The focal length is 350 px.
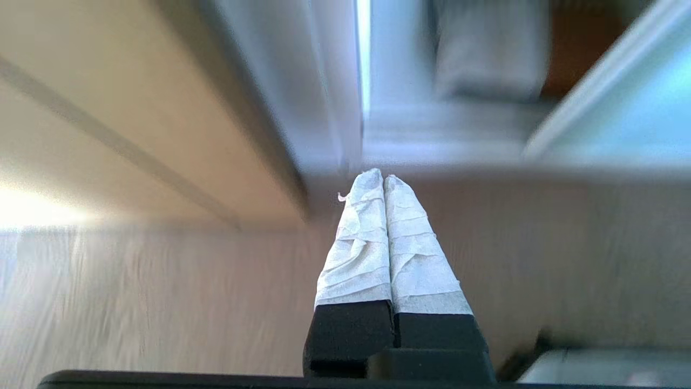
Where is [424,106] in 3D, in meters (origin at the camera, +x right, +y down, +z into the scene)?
(0.179, -0.214, 0.807)

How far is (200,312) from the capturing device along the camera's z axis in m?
0.763

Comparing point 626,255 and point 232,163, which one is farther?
point 626,255

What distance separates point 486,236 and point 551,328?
0.733ft

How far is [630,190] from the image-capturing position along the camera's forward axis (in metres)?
0.800

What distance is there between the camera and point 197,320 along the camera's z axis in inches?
29.82

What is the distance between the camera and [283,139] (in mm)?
623

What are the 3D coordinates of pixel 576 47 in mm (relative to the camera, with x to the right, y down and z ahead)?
(445, -295, 675)

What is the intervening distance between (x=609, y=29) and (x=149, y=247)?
1075 millimetres

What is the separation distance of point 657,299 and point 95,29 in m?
1.008

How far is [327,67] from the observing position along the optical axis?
0.465 meters

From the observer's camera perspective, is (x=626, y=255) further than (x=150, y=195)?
Yes

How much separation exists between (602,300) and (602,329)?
57mm

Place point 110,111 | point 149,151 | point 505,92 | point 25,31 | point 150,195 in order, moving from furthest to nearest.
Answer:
1. point 505,92
2. point 150,195
3. point 149,151
4. point 110,111
5. point 25,31

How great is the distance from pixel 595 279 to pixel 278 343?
0.688 meters

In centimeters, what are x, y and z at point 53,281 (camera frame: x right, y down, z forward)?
(-67.3, 18.7, 79.9)

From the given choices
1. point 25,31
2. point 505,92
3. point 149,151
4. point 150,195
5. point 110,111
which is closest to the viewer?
point 25,31

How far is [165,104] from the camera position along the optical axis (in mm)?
338

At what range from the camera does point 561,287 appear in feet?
2.437

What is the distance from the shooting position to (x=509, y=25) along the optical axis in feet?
2.258

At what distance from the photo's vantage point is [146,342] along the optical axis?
0.748m

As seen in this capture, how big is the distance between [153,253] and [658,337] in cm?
109.1

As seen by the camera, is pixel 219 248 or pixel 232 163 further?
pixel 219 248
